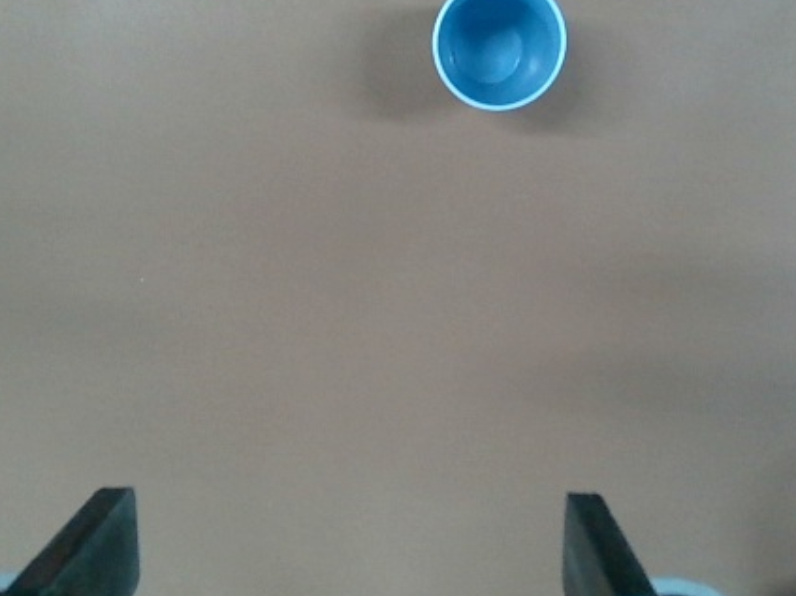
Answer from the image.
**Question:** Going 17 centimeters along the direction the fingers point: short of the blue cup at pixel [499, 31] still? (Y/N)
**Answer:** Y

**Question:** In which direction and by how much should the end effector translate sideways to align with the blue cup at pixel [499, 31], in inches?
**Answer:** right: 3.2 inches

